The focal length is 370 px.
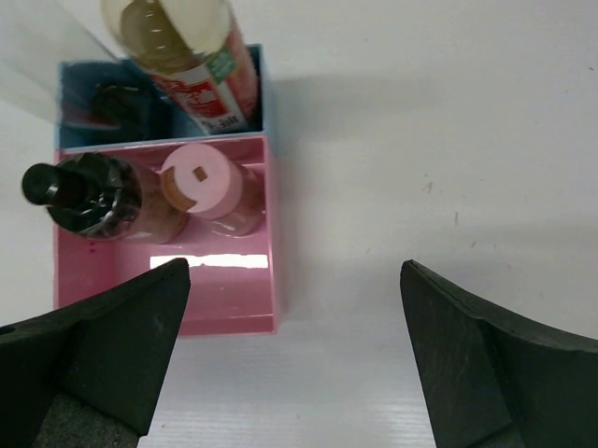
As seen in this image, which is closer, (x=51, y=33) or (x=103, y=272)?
(x=51, y=33)

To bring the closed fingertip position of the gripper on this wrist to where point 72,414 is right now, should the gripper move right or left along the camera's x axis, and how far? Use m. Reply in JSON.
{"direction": "left", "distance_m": 0.045}

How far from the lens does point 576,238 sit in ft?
1.09

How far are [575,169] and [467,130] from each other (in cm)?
10.5

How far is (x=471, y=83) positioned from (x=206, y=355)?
1.177ft

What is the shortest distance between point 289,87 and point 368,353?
262mm

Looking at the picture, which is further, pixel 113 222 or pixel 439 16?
pixel 439 16

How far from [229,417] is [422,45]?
0.40 m

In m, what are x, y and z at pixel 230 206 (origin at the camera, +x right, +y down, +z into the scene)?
(-0.053, -0.010, 0.255)

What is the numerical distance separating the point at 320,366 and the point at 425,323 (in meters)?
0.24

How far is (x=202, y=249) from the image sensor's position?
13.48 inches

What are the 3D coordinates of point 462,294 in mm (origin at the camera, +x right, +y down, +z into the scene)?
(44, 21, 103)

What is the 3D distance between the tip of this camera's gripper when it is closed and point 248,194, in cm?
14.2

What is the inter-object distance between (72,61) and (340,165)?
22.1cm

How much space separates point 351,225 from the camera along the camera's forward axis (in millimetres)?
342

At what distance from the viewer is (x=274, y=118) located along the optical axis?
1.127 ft

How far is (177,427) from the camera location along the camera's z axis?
12.97 inches

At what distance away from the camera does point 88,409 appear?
0.273ft

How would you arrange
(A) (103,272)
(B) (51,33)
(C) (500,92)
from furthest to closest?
(C) (500,92)
(A) (103,272)
(B) (51,33)

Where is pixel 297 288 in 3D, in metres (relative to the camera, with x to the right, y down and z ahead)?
(-0.009, 0.062, 0.338)

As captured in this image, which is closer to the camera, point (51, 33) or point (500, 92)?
point (51, 33)

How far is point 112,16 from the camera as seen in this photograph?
183 millimetres

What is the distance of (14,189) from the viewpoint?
358mm

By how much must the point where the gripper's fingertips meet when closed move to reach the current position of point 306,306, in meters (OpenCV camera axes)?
(0.005, 0.059, 0.187)

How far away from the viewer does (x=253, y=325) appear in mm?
297

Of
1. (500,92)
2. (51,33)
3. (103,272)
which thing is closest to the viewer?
(51,33)

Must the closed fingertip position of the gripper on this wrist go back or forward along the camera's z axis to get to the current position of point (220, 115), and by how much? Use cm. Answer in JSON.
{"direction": "forward", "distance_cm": 11.0}
